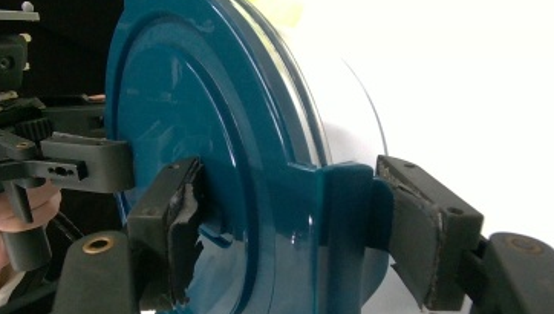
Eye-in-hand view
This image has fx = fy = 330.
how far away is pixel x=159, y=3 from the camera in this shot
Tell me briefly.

Looks like 10.1 cm.

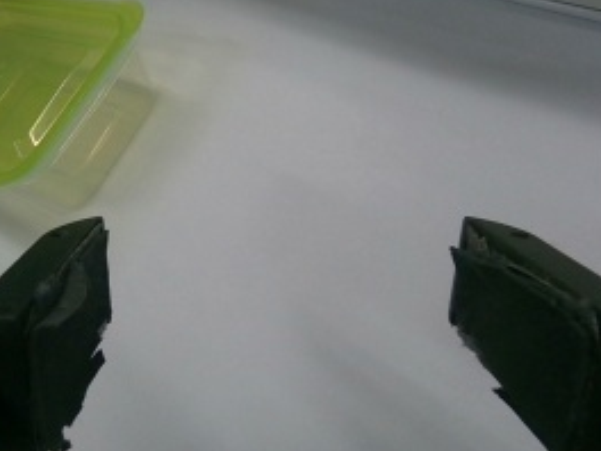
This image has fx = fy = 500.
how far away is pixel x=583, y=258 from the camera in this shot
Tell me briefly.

Looks like 17.7 cm.

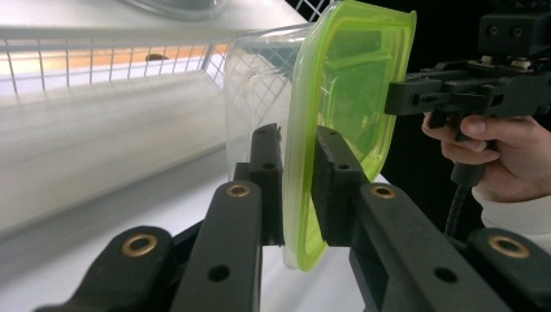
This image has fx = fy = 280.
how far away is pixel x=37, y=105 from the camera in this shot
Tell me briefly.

Looks like 31.5 cm.

